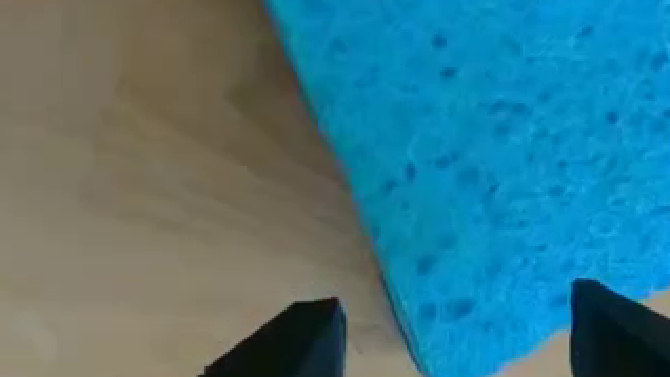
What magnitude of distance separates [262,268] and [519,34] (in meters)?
0.063

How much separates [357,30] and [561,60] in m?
0.033

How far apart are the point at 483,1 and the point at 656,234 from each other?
0.208ft

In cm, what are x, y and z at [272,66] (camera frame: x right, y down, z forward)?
(-0.9, -1.9, 10.7)

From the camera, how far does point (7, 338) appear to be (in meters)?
0.122

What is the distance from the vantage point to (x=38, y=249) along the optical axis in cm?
11.5

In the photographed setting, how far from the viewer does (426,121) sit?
0.101 metres

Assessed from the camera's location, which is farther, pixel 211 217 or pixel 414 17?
pixel 211 217

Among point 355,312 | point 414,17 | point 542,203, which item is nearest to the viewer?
point 414,17

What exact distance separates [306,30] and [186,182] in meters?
0.038

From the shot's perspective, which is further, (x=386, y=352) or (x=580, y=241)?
(x=386, y=352)

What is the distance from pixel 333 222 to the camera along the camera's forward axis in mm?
127

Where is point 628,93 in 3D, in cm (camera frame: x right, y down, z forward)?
(4.8, -1.5, 10.7)

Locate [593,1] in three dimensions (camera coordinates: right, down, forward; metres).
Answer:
(0.038, -0.028, 0.097)

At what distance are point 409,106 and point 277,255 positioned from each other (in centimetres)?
4.4

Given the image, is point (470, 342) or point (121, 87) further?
point (470, 342)

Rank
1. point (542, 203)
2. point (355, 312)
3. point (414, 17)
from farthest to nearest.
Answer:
1. point (355, 312)
2. point (542, 203)
3. point (414, 17)

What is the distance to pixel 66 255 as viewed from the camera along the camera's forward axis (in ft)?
0.382

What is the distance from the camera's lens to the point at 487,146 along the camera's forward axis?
0.347ft

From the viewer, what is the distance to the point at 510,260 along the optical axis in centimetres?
12.0

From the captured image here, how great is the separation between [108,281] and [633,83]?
0.310 ft

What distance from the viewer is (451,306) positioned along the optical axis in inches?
4.85

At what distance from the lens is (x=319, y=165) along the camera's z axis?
0.120 meters
